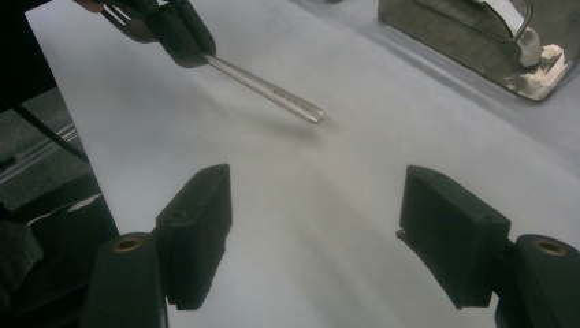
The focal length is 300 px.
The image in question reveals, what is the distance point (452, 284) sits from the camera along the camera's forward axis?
3.00 inches

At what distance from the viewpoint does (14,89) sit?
3.769 feet

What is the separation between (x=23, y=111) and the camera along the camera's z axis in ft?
3.97

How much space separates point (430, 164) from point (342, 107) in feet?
0.24

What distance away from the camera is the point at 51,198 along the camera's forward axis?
1.265 ft

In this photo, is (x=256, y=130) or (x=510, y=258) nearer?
(x=510, y=258)

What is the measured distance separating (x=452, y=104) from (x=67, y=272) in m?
0.32

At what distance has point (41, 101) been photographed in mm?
1295

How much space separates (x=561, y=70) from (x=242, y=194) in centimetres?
21.2

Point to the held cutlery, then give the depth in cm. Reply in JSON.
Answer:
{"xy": [270, 89], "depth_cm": 20.1}

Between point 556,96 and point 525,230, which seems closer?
point 525,230

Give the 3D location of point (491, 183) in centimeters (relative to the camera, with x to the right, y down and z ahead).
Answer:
(12.1, 1.2, 17.7)

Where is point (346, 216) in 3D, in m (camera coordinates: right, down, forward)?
(0.035, 0.032, 0.181)

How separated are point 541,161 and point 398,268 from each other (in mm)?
112

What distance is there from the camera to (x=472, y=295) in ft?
0.24

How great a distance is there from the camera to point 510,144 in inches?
7.43

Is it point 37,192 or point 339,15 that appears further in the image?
point 37,192

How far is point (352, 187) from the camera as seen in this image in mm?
190
